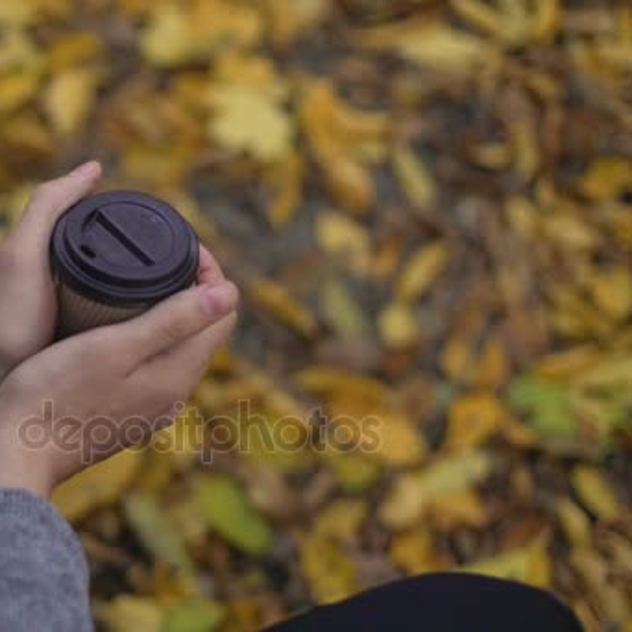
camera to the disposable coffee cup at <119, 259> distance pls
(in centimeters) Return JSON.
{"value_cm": 90.6}
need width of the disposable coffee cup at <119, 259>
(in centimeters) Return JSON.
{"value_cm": 8.5}
